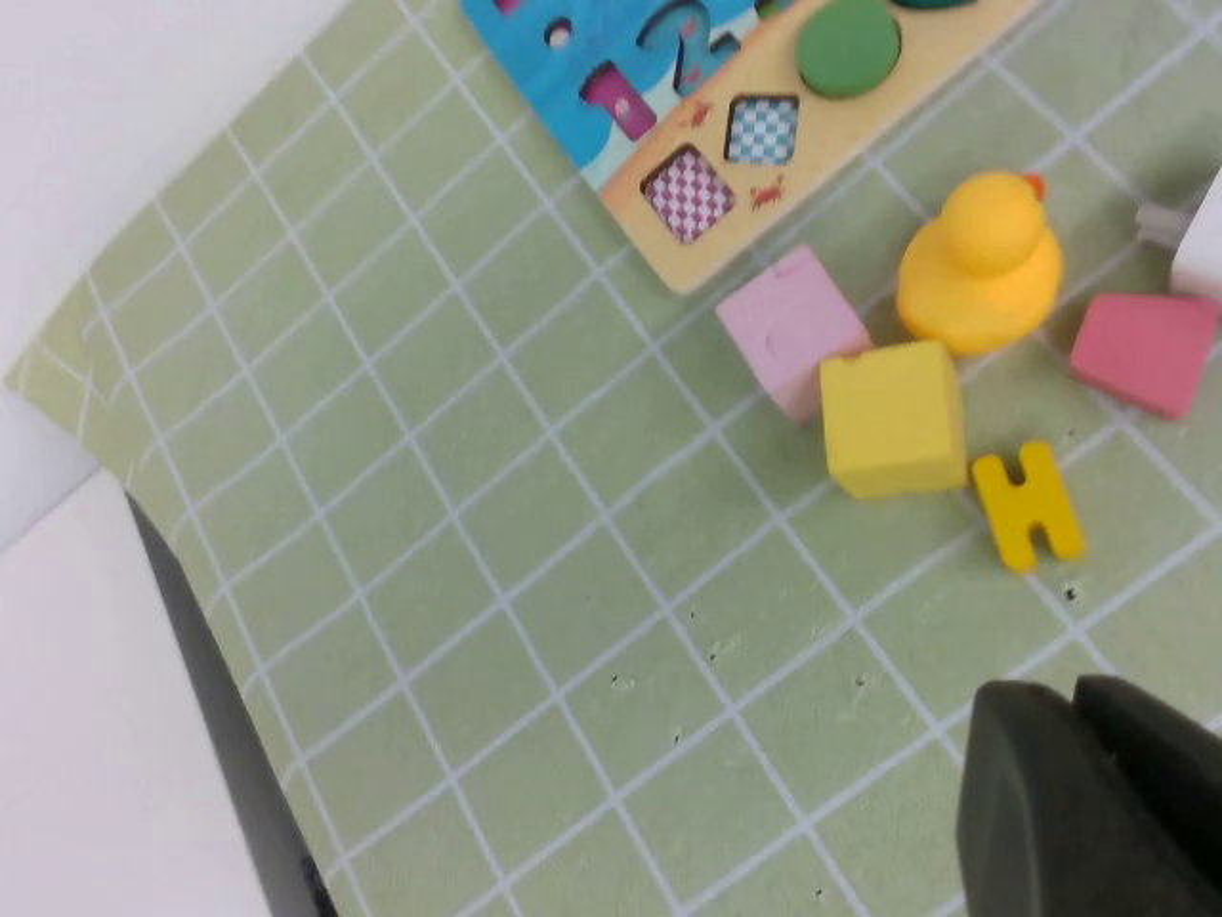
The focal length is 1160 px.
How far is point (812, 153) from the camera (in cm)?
40.9
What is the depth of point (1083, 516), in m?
0.343
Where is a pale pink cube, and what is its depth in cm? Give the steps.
Location: (791, 319)
Edge pixels: (753, 370), (847, 302)
Span in pixels = sqrt((847 - 753)^2 + (370 - 302)^2) = 116 px
Physical span ≈ 3.5 cm
Depth = focal length * physical span / span in pixels = 1160 * 3.5 / 116 = 35.0 cm
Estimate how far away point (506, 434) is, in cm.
43.8
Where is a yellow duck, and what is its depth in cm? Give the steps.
Location: (982, 268)
Edge pixels: (980, 174), (980, 352)
Span in pixels = 352 - 174 = 178 px
Physical span ≈ 5.1 cm
Depth = focal length * physical span / span in pixels = 1160 * 5.1 / 178 = 33.2 cm
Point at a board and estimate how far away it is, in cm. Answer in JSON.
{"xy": [680, 106], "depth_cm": 43.8}
